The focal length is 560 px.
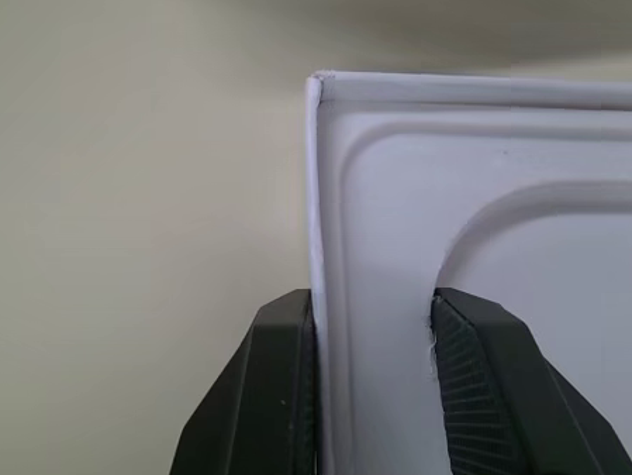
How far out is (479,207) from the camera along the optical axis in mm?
104

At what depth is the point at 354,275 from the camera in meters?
0.10

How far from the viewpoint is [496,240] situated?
0.351 feet

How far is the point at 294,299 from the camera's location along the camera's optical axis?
86 mm

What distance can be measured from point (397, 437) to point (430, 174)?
4.7cm

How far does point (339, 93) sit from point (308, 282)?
0.119 feet

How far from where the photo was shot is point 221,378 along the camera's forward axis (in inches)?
2.76

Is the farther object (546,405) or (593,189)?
(593,189)

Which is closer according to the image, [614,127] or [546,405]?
[546,405]

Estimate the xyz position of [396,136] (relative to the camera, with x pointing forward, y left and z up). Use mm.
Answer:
(105, -15, 19)

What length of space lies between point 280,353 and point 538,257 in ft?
0.20

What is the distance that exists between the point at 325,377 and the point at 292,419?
0.02 meters

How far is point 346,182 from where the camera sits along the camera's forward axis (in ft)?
0.33

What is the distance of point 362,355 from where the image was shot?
9.2 cm

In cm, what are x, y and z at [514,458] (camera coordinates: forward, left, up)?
(6.0, -2.2, -2.5)

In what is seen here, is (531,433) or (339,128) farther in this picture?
(339,128)

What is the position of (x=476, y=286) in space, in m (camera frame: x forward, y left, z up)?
(0.105, -0.031, -0.009)

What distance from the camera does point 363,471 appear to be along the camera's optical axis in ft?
0.29

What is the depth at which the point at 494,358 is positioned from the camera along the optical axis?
6.9cm

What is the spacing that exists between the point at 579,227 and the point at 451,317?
4.6cm
